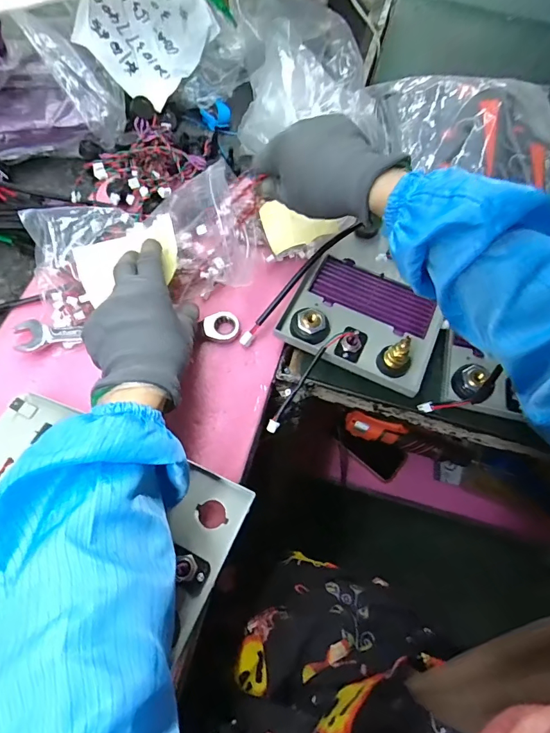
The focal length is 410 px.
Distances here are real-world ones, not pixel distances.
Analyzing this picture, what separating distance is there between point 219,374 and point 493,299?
253mm

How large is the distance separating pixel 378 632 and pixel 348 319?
0.346 m

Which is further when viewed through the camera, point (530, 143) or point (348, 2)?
point (348, 2)

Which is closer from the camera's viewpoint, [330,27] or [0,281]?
[0,281]

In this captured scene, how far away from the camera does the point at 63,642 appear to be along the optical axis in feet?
0.617

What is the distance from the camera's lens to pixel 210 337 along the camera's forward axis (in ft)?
1.403

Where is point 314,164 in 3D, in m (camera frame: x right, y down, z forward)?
(0.032, -0.160, 0.328)

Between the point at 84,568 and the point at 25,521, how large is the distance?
0.071 meters

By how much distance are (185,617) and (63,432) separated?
0.175 metres

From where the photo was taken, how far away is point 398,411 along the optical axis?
1.379ft

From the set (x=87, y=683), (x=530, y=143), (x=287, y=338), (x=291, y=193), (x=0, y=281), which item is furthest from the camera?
(x=530, y=143)

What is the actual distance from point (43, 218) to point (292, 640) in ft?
1.723

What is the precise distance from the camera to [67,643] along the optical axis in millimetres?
187

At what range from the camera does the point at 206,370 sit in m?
0.419

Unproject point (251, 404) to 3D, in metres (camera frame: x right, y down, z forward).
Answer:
(-0.023, 0.038, 0.411)

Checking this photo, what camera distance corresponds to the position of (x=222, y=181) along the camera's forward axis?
1.413 feet

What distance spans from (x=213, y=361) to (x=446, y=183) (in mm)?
259

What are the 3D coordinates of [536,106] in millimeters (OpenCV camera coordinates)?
(371, -368, 584)

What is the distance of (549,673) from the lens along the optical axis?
0.742 feet

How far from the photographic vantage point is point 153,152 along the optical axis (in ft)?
1.565

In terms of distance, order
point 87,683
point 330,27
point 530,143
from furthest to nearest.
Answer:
1. point 330,27
2. point 530,143
3. point 87,683

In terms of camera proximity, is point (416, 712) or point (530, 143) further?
point (530, 143)

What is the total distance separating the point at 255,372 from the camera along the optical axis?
42.5cm
